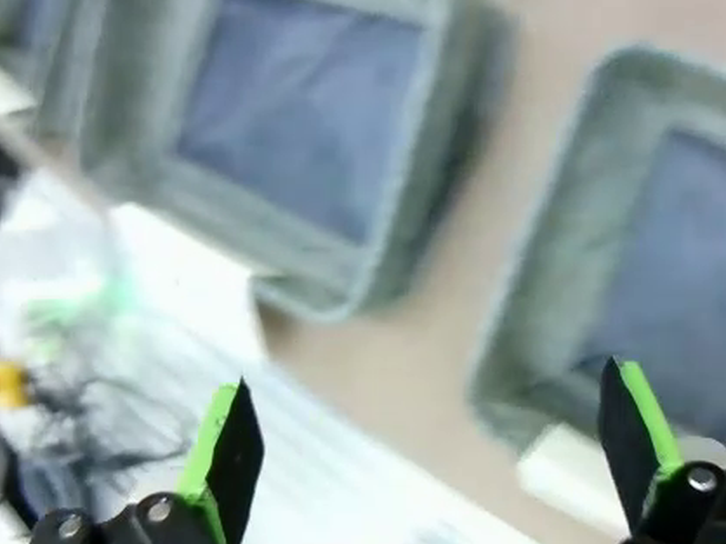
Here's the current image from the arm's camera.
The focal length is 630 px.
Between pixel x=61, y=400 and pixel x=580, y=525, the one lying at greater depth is pixel x=61, y=400.
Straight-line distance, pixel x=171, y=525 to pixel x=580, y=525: 363 mm.
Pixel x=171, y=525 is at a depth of 95 mm.
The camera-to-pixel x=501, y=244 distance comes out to 404 mm.
